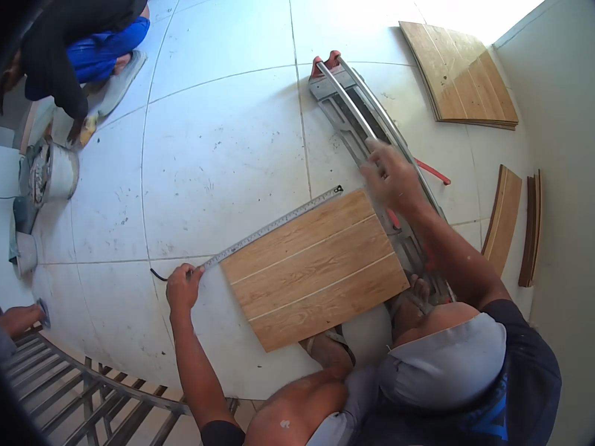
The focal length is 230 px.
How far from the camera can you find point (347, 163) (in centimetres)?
54.8

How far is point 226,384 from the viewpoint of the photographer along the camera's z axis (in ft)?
1.964

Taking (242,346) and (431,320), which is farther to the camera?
(242,346)

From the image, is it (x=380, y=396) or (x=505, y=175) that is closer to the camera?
(x=380, y=396)

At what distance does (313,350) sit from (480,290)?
1.428 ft

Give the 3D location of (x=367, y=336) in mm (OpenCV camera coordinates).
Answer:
(189, 319, 564)

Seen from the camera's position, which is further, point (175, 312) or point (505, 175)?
point (505, 175)

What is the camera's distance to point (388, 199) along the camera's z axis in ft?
1.282

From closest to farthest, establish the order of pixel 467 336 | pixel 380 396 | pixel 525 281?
1. pixel 467 336
2. pixel 380 396
3. pixel 525 281

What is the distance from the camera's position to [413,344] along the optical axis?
19.5 centimetres

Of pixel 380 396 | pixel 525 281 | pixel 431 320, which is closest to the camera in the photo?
pixel 431 320

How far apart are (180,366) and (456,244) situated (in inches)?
23.59

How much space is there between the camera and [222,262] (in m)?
0.573

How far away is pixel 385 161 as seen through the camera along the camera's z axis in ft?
1.227

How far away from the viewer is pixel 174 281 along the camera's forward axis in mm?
493

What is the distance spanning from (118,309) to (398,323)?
3.139ft

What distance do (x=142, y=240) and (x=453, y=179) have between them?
37.64 inches

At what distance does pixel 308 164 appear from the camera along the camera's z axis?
21.94 inches

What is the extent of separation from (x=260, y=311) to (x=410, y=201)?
1.414 feet

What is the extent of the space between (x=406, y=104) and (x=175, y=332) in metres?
0.838

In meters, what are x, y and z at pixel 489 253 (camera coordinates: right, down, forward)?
(0.598, 0.100, 0.526)

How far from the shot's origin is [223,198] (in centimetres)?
56.9

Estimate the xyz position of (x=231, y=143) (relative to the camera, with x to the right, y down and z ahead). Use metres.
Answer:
(-0.177, -0.207, 0.564)
